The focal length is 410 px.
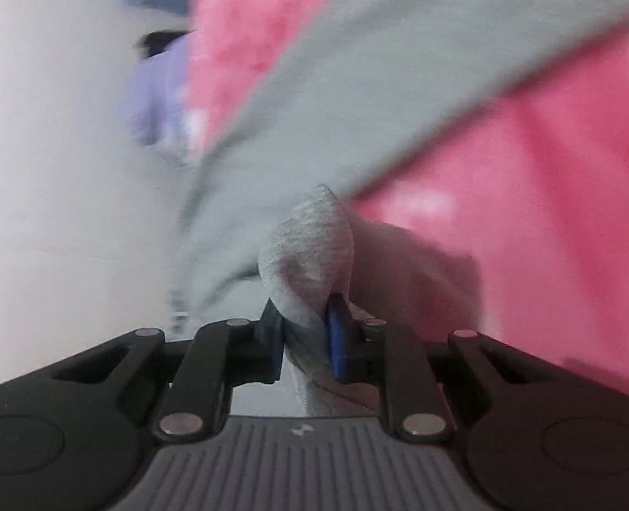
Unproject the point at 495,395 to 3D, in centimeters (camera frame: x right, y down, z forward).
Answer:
(3.2, 2.5, 6.5)

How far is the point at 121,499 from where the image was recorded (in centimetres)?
4.3

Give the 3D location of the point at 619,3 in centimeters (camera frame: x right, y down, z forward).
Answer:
(13.9, -11.0, 12.0)

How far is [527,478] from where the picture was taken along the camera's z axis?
0.151 feet

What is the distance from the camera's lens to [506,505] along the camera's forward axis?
0.139 feet

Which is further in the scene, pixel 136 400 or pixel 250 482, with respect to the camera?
pixel 136 400

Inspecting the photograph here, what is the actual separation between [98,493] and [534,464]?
0.200ft

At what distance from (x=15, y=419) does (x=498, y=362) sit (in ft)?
0.31

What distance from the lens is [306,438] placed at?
0.06 m

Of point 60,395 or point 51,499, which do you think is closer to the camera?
point 51,499

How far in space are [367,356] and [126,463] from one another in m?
0.06

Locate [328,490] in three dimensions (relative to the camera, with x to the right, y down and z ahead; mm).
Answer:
(2, 31, 48)

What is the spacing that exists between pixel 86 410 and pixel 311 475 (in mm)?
38

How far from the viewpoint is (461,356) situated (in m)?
0.08

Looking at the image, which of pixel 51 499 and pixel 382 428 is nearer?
pixel 51 499

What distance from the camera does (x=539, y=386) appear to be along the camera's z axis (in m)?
0.07

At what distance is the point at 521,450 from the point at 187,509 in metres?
0.05

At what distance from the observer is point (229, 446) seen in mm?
56

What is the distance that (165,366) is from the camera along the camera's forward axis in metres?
0.09

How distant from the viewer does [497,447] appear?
0.05 m

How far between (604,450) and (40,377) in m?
0.10
